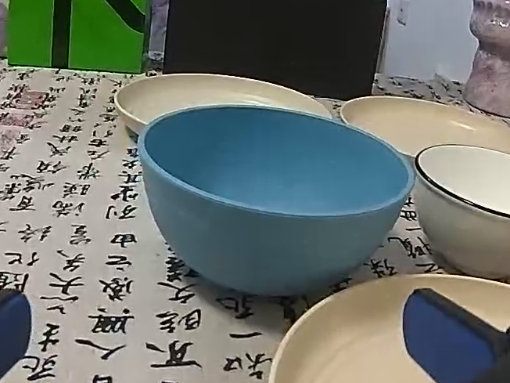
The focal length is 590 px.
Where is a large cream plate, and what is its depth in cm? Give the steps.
Position in the image: (202, 90)
Edge pixels: (115, 107), (297, 91)
Size in the image = √((297 - 115)² + (107 - 91)²) = 183 px
Physical size ≈ 19.3 cm
Depth = focal length · physical size / size in the image = 590 · 19.3 / 183 = 62.2 cm
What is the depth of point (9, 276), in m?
0.31
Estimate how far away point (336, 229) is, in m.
0.26
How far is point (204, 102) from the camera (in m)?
0.63
